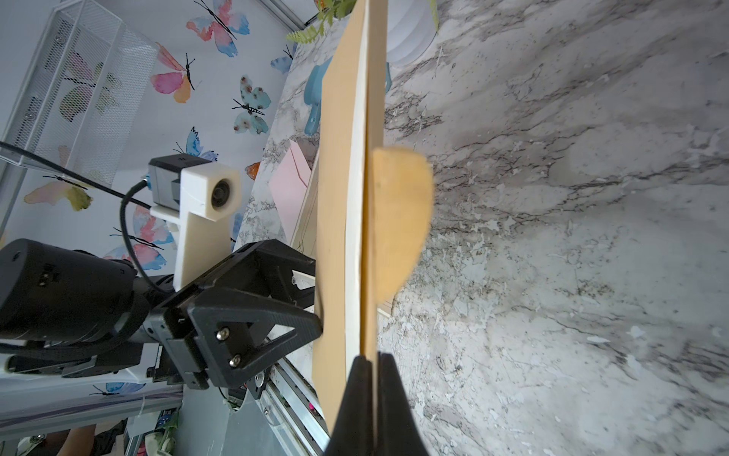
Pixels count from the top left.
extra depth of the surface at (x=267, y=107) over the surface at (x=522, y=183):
52.2 cm.
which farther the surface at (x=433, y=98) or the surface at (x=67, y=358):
The surface at (x=433, y=98).
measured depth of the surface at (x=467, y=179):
28.5 cm.
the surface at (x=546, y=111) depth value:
24.7 cm.
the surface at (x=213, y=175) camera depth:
14.7 cm.
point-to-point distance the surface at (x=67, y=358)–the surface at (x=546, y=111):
43.8 cm.
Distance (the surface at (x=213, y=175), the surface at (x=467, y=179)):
24.5 cm.
